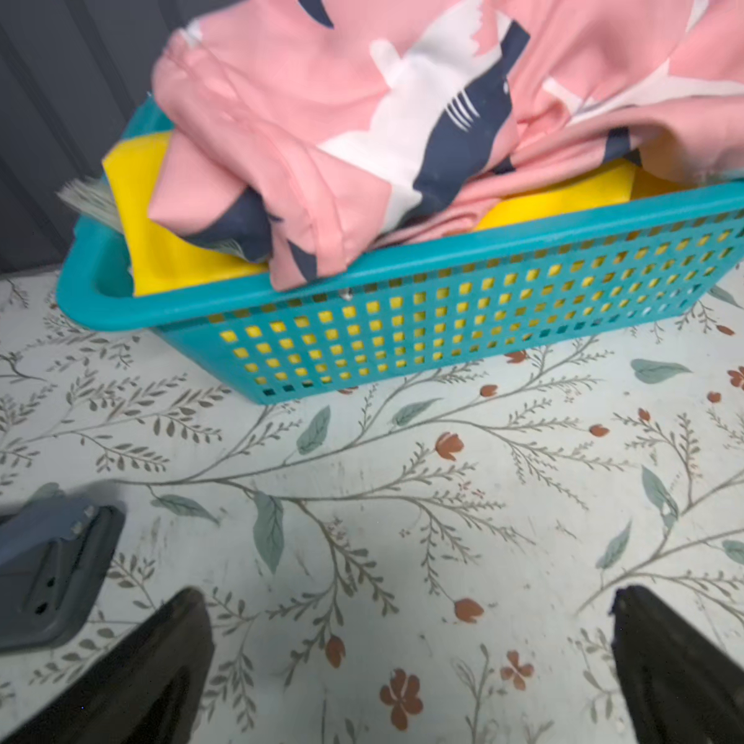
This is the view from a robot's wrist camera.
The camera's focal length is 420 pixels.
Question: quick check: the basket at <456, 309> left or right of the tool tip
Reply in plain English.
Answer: Compared with the jaws, the basket at <456, 309> is off to the right.

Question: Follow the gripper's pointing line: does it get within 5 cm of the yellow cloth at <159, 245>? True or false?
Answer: false

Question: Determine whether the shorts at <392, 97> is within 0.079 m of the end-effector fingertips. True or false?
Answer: false

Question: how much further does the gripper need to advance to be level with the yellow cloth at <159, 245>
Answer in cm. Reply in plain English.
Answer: The fingertips would draw even with the yellow cloth at <159, 245> after a forward move of 10.9 cm.

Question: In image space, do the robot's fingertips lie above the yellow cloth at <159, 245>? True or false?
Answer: False.

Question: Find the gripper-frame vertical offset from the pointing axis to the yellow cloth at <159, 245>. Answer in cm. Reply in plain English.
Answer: The TCP, moving up or down in the end effector's frame to center on the yellow cloth at <159, 245>, needs to go 5.4 cm up.

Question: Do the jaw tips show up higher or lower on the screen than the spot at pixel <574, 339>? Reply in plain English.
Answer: In the 2D image, the jaw tips appear lower than the spot at pixel <574, 339>.

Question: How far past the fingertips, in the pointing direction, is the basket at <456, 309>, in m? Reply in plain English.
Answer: The fingertips would draw even with the basket at <456, 309> after a forward move of 0.128 m.

